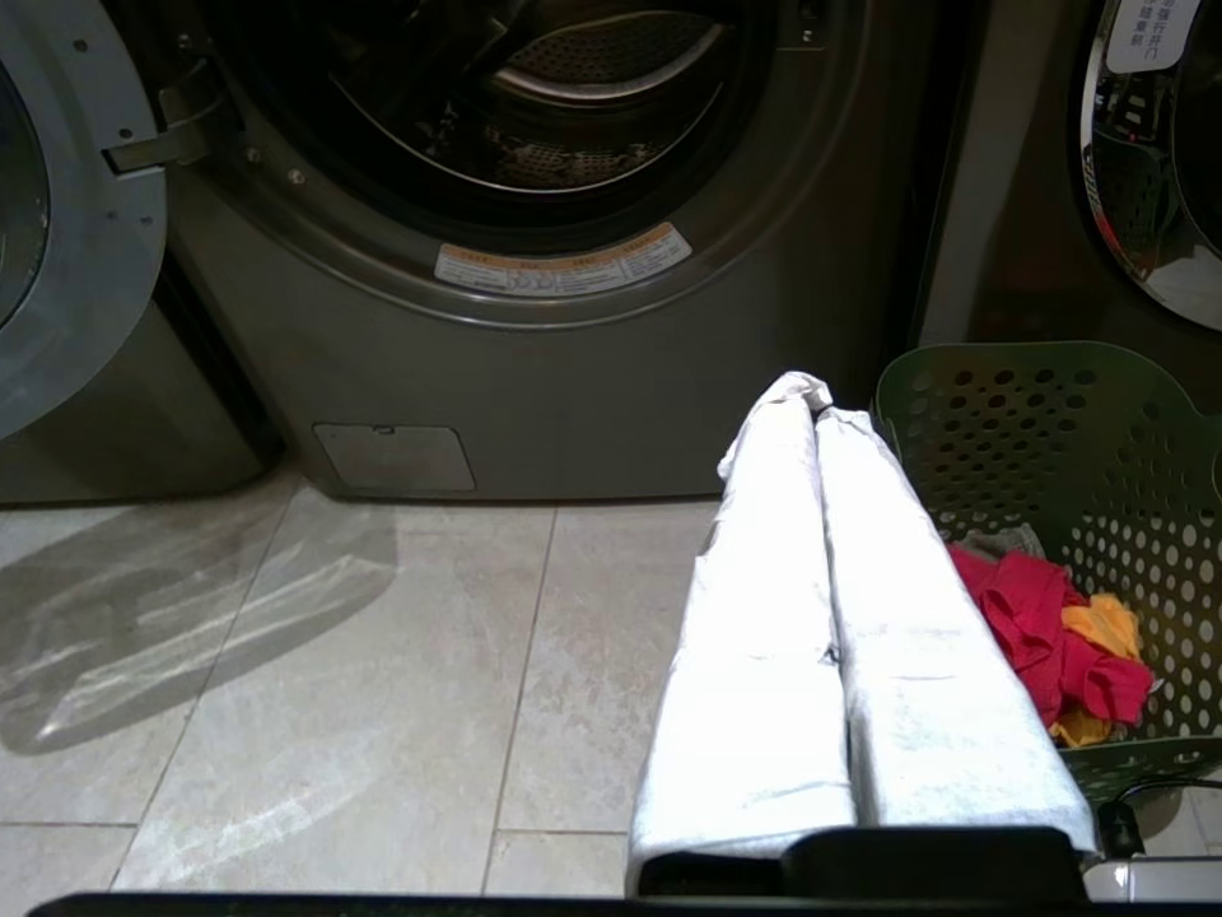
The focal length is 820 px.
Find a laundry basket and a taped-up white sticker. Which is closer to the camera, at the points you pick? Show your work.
Laundry basket: at (1049, 434), depth ≈ 80.6 cm
Taped-up white sticker: at (1128, 55), depth ≈ 57.9 cm
Comparison: 57.9 < 80.6
Closer to the camera: taped-up white sticker
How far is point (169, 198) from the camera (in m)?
0.670
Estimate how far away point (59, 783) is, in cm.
78.5
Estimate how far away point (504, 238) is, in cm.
73.2
